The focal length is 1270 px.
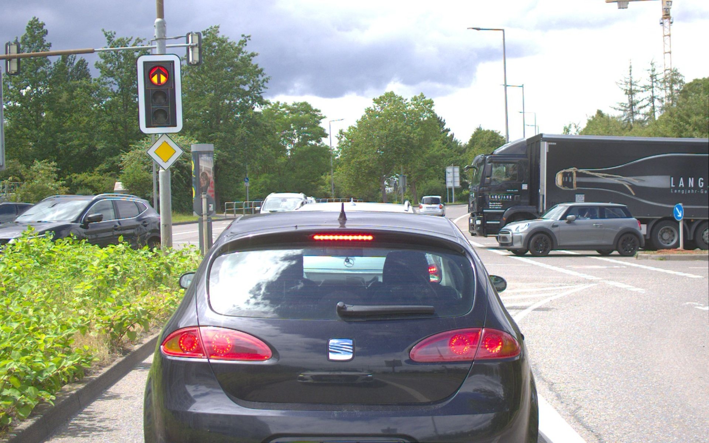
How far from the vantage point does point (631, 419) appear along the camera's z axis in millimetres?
8931

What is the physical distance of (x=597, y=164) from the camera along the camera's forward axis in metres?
38.1

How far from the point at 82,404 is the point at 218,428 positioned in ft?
13.0

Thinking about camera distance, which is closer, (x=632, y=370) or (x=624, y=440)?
(x=624, y=440)

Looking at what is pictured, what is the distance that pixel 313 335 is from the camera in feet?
17.0

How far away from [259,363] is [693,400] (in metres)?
5.52

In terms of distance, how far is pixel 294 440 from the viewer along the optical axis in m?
4.97

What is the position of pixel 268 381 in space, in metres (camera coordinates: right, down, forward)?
(-0.34, 0.67, 5.19)

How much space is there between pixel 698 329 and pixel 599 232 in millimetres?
18398

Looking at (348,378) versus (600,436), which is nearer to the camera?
(348,378)

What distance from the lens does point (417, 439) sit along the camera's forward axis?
16.3 ft

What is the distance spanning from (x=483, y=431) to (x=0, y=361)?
3.99 meters

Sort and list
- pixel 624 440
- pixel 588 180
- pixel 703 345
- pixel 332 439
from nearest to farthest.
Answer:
pixel 332 439 → pixel 624 440 → pixel 703 345 → pixel 588 180

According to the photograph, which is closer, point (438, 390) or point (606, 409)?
point (438, 390)

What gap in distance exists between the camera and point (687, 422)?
894 cm

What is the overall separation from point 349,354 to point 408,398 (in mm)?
291

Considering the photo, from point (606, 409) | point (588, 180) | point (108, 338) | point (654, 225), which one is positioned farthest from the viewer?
point (588, 180)

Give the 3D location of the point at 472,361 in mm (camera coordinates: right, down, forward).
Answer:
(493, 586, 5178)

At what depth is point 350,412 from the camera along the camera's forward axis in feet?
16.6

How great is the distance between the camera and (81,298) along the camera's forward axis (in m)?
13.7

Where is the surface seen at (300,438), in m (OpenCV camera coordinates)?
(-0.20, 0.86, 4.96)

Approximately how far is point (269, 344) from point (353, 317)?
37 centimetres

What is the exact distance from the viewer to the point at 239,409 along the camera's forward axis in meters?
5.20
